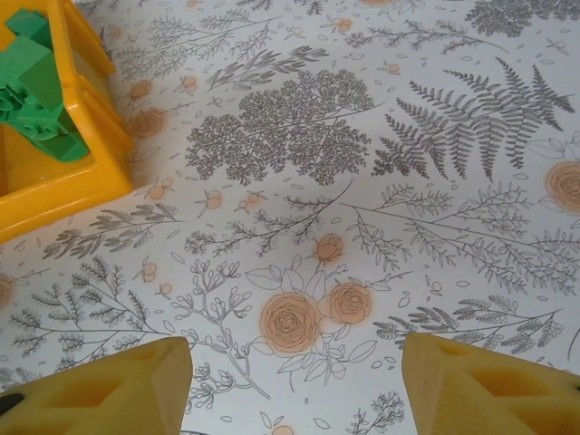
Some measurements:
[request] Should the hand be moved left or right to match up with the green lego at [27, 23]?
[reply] Left
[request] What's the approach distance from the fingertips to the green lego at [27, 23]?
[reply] 23.0 centimetres
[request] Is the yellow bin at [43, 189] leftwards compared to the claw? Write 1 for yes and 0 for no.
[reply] 1
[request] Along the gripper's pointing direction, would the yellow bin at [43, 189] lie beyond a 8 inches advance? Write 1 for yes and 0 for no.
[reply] 0
